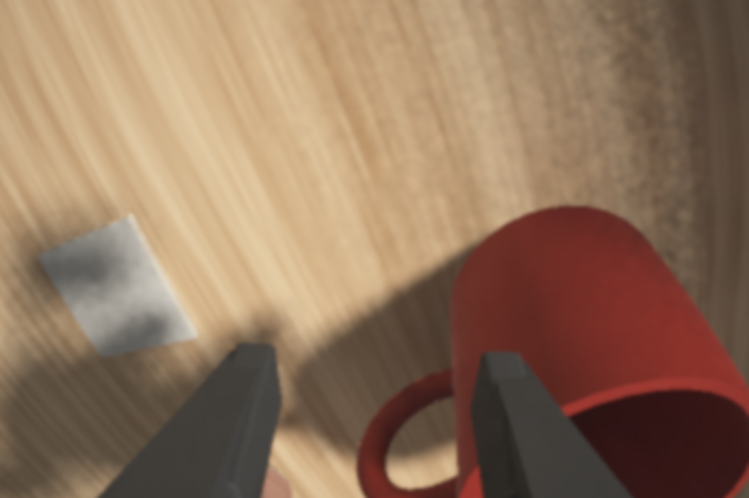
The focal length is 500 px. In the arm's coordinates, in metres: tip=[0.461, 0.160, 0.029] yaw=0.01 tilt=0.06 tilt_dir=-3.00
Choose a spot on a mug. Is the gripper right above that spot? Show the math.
Mug: pixel (584, 354)
Where the gripper would land: (397, 205)
Error right in the image ≈ 0.041 m
Error up in the image ≈ 0.001 m
Image right, in the arm's axes = (cos(yaw), sin(yaw)) = (cos(0.01), sin(0.01)) = (1.000, 0.010)
Image up, in the arm's axes = (-sin(yaw), cos(yaw)) = (-0.010, 1.000)
Move = error right × image right + error up × image up = 0.041 × (1.000, 0.010) + 0.001 × (-0.010, 1.000) = (0.041, 0.001) m
New position = tip + move = (0.461, 0.160) + (0.041, 0.001) = (0.502, 0.161) m
Length of the move = √(0.041² + 0.001²) = 0.041 m
Lined up (within 0.02 m)? 0.041 ≥ 0.02, so no
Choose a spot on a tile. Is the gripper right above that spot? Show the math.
Tile: pixel (117, 289)
Where the gripper would land: (397, 205)
Error right in the image ≈ -0.106 m
Error up in the image ≈ -0.038 m
Image right, in the arm's axes = (cos(yaw), sin(yaw)) = (cos(0.01), sin(0.01)) = (1.000, 0.010)
Image up, in the arm's axes = (-sin(yaw), cos(yaw)) = (-0.010, 1.000)
Move = error right × image right + error up × image up = -0.106 × (1.000, 0.010) + (-0.038) × (-0.010, 1.000) = (-0.106, -0.039) m
New position = tip + move = (0.461, 0.160) + (-0.106, -0.039) = (0.355, 0.121) m
Length of the move = √((-0.106)² + (-0.039)²) = 0.113 m
Lined up (within 0.02 m)? 0.113 ≥ 0.02, so no
